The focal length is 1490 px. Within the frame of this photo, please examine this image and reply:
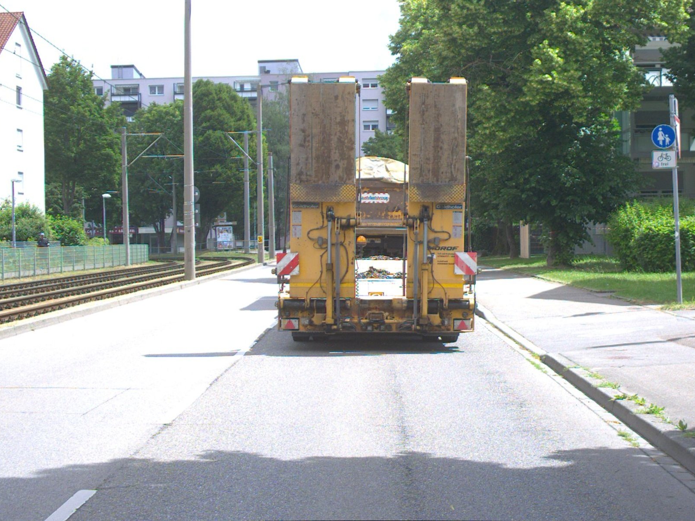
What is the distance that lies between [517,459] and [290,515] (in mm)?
2539

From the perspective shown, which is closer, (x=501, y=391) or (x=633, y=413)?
(x=633, y=413)

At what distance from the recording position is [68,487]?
8882mm

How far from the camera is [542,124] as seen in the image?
51.3 m

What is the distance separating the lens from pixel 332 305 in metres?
18.6

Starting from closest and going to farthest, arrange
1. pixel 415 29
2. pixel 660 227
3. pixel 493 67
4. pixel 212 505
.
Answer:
pixel 212 505, pixel 660 227, pixel 493 67, pixel 415 29

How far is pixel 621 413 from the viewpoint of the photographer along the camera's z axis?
1277cm

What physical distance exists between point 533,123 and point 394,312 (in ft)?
104

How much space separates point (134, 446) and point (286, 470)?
58.1 inches

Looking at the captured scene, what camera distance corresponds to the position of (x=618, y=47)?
5269 cm

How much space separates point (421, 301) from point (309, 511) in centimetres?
1044

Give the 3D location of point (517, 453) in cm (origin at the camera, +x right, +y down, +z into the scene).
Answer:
(120, 135, 1046)

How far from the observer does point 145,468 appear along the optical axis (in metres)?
9.68

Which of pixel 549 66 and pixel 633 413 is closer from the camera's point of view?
pixel 633 413

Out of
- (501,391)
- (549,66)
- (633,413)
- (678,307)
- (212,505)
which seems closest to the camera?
(212,505)

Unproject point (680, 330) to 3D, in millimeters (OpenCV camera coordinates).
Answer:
(4642, 976, 20707)

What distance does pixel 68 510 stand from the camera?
821 cm

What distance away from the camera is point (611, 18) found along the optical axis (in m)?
47.3

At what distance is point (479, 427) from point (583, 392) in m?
2.97

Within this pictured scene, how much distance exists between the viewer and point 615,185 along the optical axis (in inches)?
1973

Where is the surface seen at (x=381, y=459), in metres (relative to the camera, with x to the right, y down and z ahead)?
(0.23, 1.33, 10.06)

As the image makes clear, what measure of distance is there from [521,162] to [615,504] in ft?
147

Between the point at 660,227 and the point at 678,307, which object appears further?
the point at 660,227
